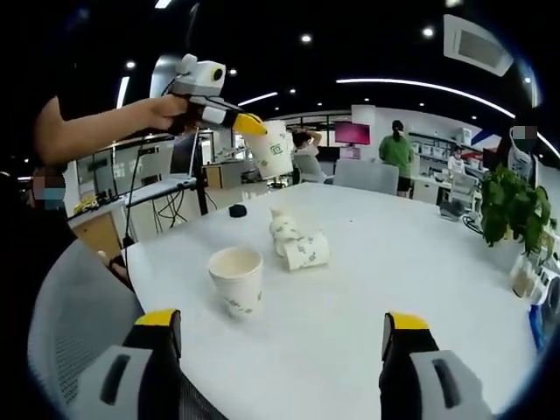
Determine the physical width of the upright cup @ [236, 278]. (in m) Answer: 0.060
